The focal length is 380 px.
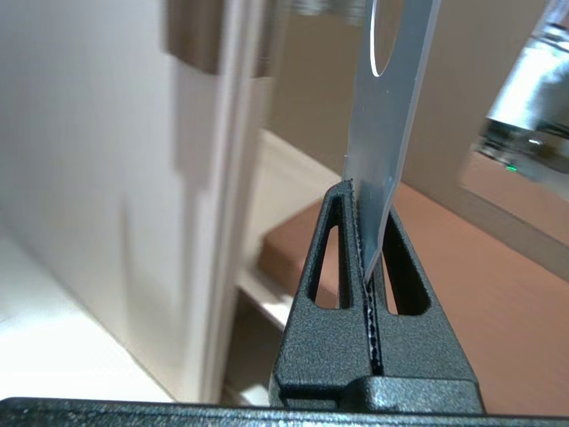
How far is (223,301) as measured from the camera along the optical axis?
2.185ft

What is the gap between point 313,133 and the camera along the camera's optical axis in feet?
3.694

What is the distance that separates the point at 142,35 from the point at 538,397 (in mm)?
762

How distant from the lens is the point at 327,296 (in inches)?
26.57

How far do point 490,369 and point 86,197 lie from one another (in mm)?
796

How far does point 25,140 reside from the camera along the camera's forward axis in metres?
0.878

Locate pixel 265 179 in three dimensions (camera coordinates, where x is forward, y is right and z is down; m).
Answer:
(1.034, -0.049, -0.090)

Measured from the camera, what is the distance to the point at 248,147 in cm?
48.3

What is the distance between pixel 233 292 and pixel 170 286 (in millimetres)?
127

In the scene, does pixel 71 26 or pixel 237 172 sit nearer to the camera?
pixel 237 172

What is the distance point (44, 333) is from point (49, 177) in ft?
1.478

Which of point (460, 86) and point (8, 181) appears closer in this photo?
point (460, 86)

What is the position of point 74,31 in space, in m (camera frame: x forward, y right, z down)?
(0.571, -0.297, -0.260)

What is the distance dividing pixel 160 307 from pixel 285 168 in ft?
1.648

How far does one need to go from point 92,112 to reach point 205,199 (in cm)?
25.9

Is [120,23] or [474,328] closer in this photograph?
[120,23]

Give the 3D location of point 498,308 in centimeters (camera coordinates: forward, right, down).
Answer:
(69.1, 40.6, 18.1)

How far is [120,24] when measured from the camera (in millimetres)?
496

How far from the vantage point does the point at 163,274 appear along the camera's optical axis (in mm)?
716

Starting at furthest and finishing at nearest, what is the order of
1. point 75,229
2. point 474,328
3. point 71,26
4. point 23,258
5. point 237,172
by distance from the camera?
point 23,258
point 75,229
point 474,328
point 71,26
point 237,172

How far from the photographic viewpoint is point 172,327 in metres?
0.793

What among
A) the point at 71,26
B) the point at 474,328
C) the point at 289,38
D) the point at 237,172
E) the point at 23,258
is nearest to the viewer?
the point at 237,172

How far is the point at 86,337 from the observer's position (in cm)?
106.5
